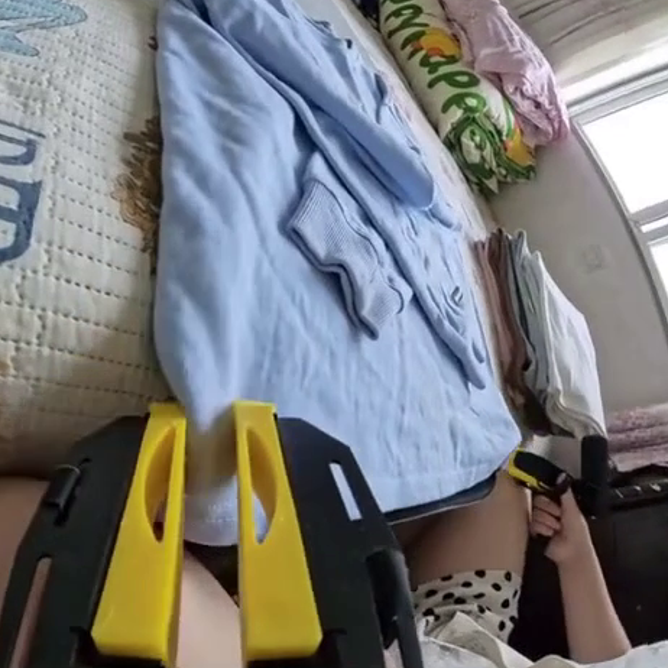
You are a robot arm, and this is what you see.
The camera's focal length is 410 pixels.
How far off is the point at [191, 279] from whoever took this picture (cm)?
I'd say 26 cm.
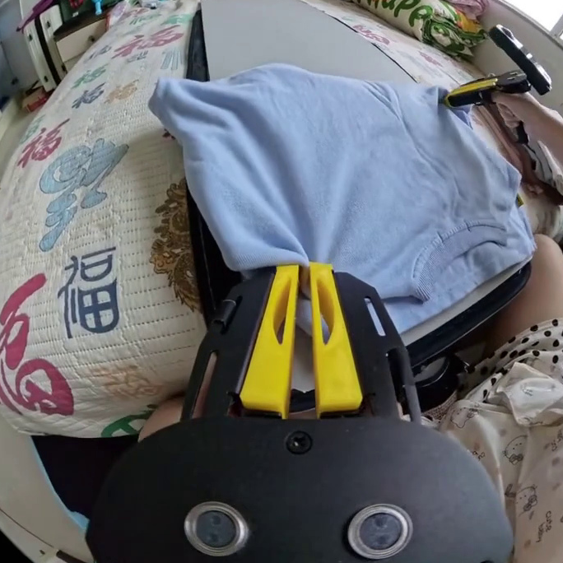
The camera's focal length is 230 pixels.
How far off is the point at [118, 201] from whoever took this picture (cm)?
I'd say 33 cm.
